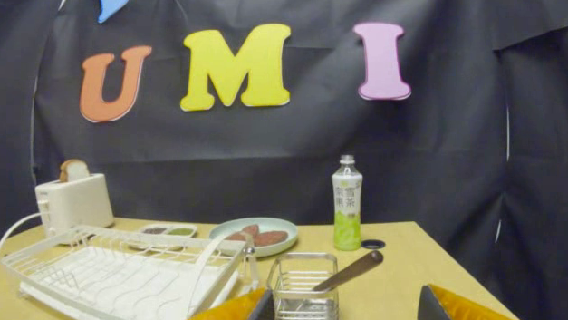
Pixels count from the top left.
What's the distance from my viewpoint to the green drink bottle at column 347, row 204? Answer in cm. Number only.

54.1

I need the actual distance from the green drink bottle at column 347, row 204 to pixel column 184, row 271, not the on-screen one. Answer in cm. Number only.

33.3

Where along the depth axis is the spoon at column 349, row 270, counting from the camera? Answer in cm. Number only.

20.9

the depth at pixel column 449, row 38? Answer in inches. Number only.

31.0

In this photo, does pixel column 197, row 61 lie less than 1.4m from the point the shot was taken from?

Yes

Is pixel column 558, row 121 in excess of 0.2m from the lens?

Yes

